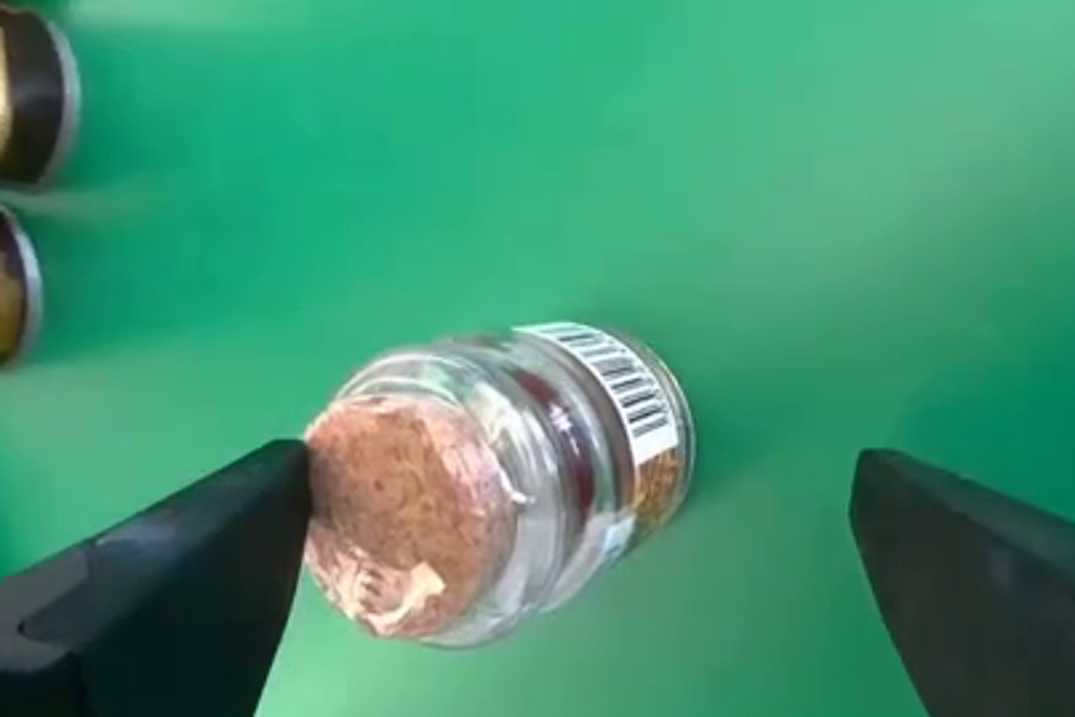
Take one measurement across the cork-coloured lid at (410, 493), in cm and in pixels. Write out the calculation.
Real span ≈ 2.9 cm
Edge pixels: (410, 398), (410, 635)
Span in the image = 635 - 398 = 237 px
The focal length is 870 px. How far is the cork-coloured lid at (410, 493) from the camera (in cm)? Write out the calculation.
Distance = focal length · real span / span in the image = 870 · 2.9 / 237 = 10.6 cm
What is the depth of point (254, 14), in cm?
17.5
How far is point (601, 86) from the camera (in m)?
0.14
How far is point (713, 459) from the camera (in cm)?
13.7
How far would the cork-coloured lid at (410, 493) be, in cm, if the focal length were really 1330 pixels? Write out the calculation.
Distance = focal length · real span / span in the image = 1330 · 2.9 / 237 = 16.3 cm
